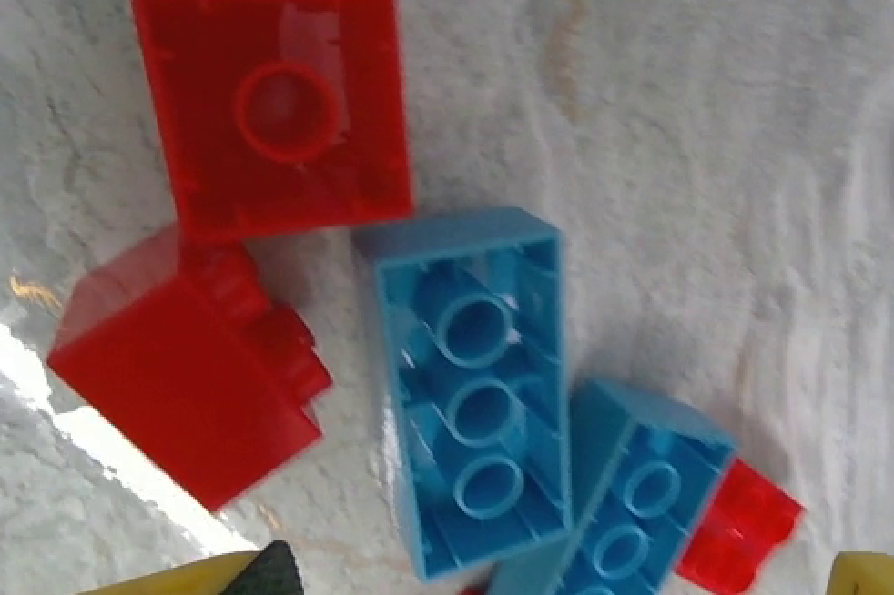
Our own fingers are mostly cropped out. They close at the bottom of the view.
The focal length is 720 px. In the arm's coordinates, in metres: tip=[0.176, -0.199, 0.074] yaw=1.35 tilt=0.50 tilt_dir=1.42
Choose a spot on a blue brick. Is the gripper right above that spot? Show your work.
Blue brick: at (461, 286)
Spot straight below the gripper: (441, 434)
Offset right in the picture ≈ 0.005 m
Offset up in the picture ≈ 0.028 m
Picture right, in the arm's axes = (cos(yaw), sin(yaw)) = (cos(1.35), sin(1.35)) = (0.219, 0.976)
Picture up, in the arm's axes = (-sin(yaw), cos(yaw)) = (-0.976, 0.219)
Move = offset right × picture right + offset up × picture up = 0.005 × (0.219, 0.976) + 0.028 × (-0.976, 0.219) = (-0.026, 0.011) m
Target = tip + move = (0.176, -0.199) + (-0.026, 0.011) = (0.150, -0.188) m
Distance to move = √((-0.026)² + 0.011²) = 0.028 m
Lined up (within 0.02 m)? 0.028 ≥ 0.02, so no
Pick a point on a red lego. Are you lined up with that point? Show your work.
Red lego: at (275, 80)
Spot straight below the gripper: (441, 434)
Offset right in the picture ≈ -0.019 m
Offset up in the picture ≈ 0.061 m
Picture right, in the arm's axes = (cos(yaw), sin(yaw)) = (cos(1.35), sin(1.35)) = (0.219, 0.976)
Picture up, in the arm's axes = (-sin(yaw), cos(yaw)) = (-0.976, 0.219)
Move = offset right × picture right + offset up × picture up = -0.019 × (0.219, 0.976) + 0.061 × (-0.976, 0.219) = (-0.064, -0.005) m
Target = tip + move = (0.176, -0.199) + (-0.064, -0.005) = (0.112, -0.204) m
Distance to move = √((-0.064)² + (-0.005)²) = 0.064 m
Lined up (within 0.02 m)? 0.064 ≥ 0.02, so no
